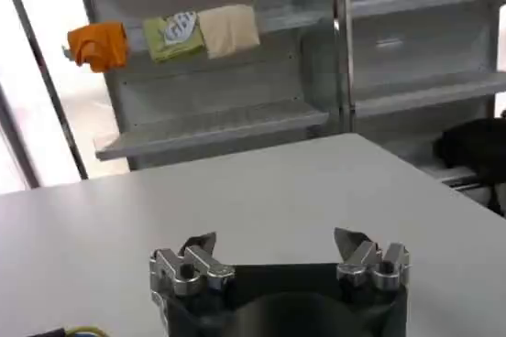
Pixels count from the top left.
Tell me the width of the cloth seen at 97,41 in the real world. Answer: 7.6 inches
